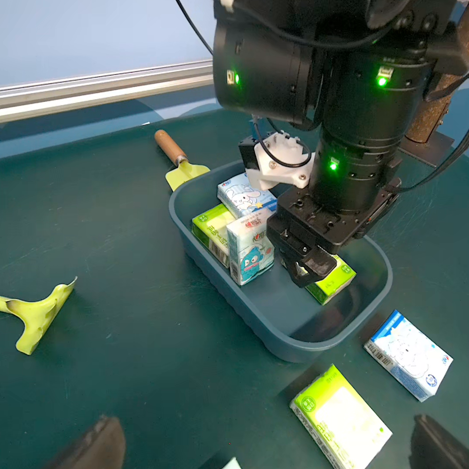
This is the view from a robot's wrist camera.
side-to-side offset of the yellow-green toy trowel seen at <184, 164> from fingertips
left 121 millimetres
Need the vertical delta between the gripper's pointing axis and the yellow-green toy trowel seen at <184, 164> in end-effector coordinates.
up 1 millimetre
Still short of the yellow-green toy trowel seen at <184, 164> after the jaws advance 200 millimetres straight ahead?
yes
